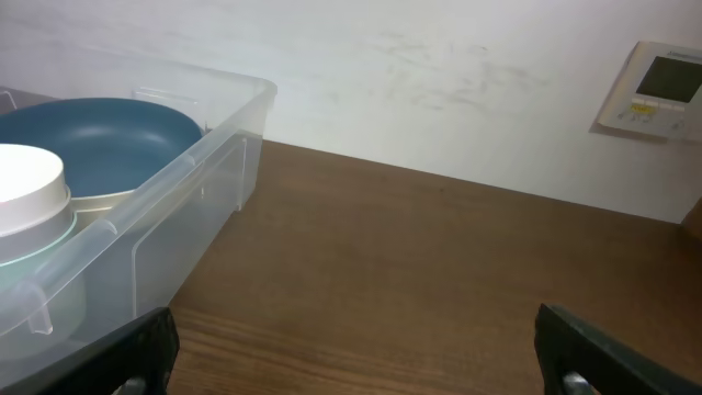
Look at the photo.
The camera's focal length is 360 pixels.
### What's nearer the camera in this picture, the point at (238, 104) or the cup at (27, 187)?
The cup at (27, 187)

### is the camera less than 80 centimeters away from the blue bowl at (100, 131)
Yes

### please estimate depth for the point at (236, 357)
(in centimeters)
26.5 centimeters

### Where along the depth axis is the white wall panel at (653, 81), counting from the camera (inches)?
20.5 inches

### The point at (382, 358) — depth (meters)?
0.286 meters

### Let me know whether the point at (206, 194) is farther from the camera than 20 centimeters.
Yes

